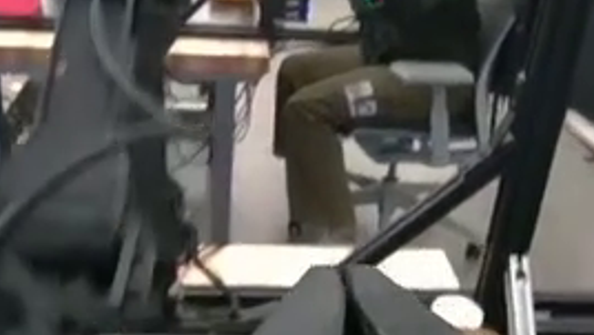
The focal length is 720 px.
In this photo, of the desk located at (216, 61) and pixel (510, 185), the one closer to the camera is pixel (510, 185).
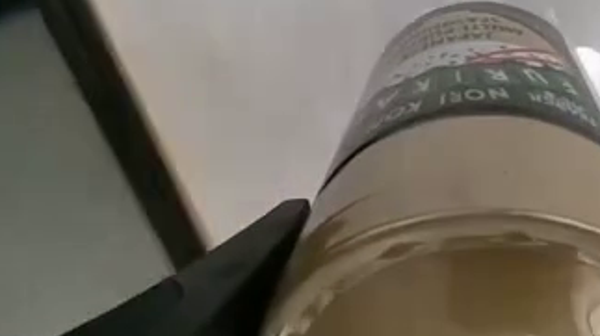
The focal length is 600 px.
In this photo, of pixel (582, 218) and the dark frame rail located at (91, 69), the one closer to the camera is pixel (582, 218).
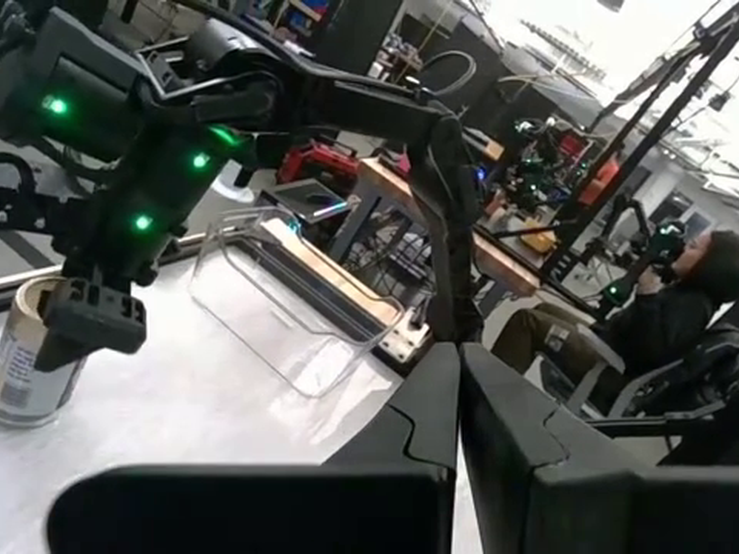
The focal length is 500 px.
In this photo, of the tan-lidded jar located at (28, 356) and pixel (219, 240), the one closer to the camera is the tan-lidded jar located at (28, 356).
